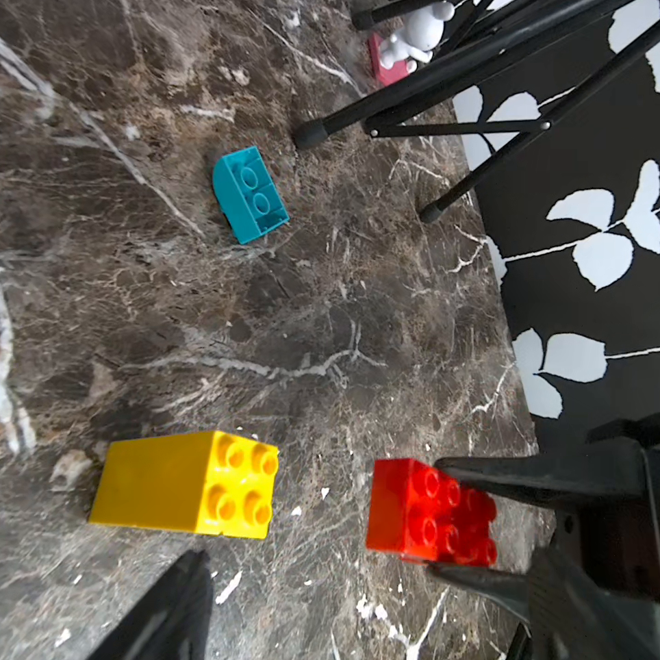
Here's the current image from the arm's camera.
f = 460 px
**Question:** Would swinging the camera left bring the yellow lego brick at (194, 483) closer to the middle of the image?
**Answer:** yes

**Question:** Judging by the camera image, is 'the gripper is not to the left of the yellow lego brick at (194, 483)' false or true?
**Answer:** true

